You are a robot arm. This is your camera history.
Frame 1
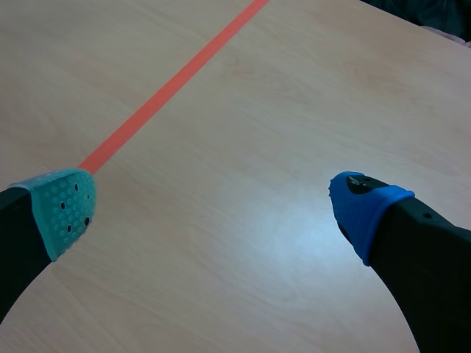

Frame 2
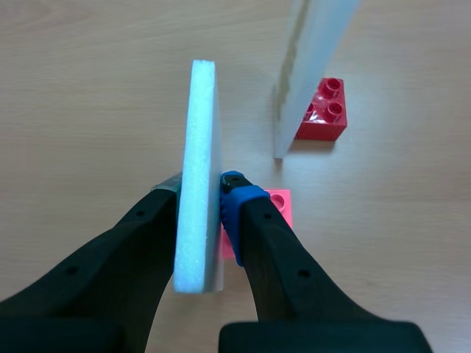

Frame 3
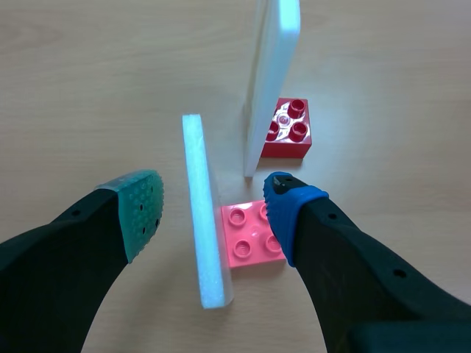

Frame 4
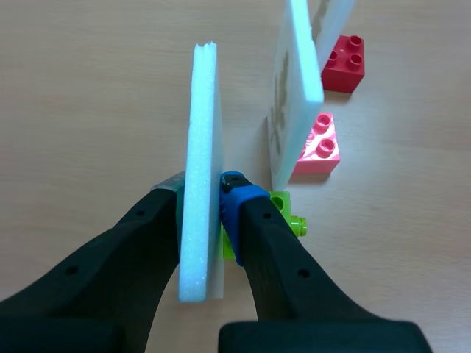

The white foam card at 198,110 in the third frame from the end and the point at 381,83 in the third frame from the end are 15.5 centimetres apart.
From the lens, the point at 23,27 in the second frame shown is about 21.7 centimetres away.
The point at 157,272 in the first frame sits 26.9 centimetres from the camera.
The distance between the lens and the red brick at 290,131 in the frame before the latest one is 16.6 centimetres.
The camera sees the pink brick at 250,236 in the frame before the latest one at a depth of 15.6 centimetres.
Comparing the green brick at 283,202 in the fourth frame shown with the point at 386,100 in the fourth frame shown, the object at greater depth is the point at 386,100 in the fourth frame shown.
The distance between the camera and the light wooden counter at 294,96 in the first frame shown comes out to 39.3 centimetres.
